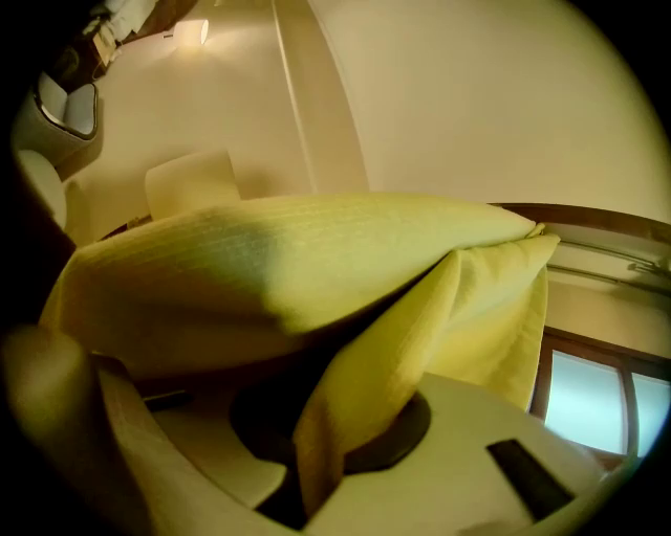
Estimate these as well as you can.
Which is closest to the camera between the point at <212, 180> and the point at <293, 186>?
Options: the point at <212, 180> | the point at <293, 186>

the point at <212, 180>

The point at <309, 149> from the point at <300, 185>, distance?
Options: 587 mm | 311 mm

311 mm

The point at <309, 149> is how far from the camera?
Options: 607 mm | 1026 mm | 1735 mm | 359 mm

1026 mm

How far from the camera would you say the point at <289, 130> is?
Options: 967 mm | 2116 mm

967 mm

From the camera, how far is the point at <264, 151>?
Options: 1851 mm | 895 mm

895 mm

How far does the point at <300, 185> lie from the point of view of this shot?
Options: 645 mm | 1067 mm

1067 mm

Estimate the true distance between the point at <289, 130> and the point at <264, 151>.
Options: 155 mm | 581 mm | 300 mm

300 mm

